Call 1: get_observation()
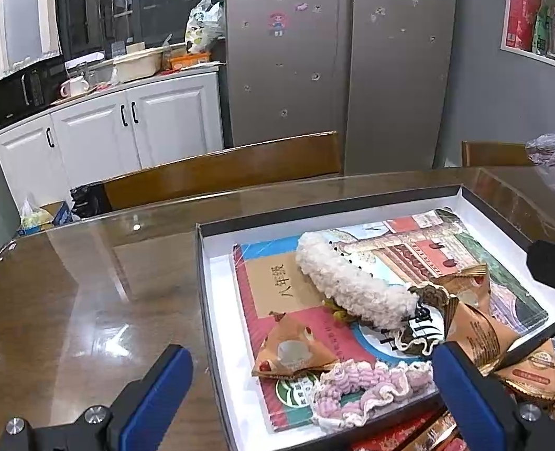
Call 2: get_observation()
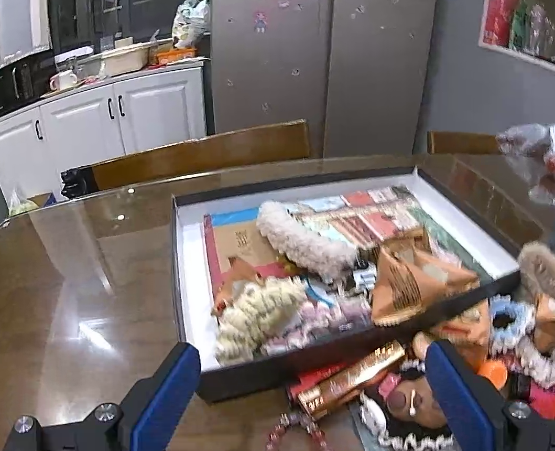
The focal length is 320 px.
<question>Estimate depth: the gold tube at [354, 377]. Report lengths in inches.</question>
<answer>Approximately 7.2 inches.</answer>
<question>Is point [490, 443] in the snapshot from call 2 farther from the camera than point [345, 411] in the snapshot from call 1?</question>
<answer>No.</answer>
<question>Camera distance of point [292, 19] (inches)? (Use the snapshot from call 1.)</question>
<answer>Approximately 37.4 inches.</answer>
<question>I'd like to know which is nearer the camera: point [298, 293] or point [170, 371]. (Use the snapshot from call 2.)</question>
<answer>Point [170, 371].</answer>
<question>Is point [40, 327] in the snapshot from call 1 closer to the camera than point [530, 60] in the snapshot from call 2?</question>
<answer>Yes.</answer>
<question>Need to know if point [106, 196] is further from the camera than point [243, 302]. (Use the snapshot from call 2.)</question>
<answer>Yes.</answer>
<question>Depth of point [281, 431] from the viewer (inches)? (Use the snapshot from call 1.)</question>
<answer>Approximately 6.7 inches.</answer>
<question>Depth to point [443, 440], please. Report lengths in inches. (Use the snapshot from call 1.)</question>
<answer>Approximately 5.4 inches.</answer>
